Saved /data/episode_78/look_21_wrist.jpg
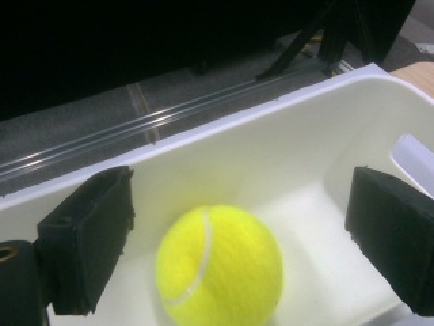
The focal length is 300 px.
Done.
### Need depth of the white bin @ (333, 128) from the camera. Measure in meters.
Looks like 0.177 m.

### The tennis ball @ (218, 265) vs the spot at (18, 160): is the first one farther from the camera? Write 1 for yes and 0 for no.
0

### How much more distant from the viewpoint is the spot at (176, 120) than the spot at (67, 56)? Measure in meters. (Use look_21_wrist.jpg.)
Depth difference is 0.217 m.

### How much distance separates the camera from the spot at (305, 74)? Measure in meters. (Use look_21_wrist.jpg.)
That's 1.345 m.

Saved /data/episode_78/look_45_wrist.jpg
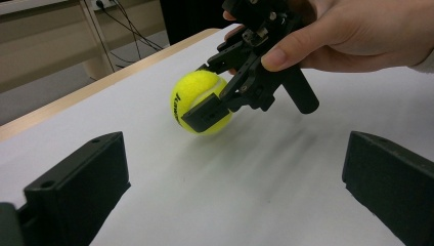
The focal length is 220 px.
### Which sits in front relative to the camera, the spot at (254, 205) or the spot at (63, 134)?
The spot at (254, 205) sits closer.

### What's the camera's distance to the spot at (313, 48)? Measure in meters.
0.169 m, roughly.

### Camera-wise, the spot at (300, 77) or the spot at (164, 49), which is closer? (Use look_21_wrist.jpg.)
The spot at (164, 49) is the nearer one.

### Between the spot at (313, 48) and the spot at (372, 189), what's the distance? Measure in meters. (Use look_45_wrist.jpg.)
Around 0.120 m, point to point.

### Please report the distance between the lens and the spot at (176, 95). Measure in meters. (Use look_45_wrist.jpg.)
It's 0.221 m away.

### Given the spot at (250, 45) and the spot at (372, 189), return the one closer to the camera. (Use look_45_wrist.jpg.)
The spot at (372, 189) is nearer.

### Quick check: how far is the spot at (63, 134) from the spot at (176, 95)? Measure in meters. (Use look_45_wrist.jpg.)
The distance is about 0.217 m.

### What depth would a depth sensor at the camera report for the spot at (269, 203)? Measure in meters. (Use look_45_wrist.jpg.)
Close to 0.210 m.

